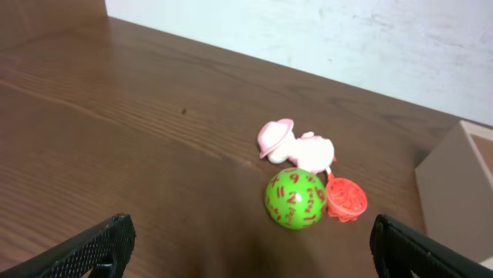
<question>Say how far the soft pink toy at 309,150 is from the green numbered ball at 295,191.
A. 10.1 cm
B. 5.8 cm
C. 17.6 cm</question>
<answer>A. 10.1 cm</answer>
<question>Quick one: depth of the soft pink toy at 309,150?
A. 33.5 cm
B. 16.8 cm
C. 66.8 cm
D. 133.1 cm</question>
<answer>A. 33.5 cm</answer>
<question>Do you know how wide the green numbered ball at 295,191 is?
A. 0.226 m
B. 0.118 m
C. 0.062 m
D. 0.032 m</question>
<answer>C. 0.062 m</answer>
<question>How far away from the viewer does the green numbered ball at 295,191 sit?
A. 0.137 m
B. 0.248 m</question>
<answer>B. 0.248 m</answer>
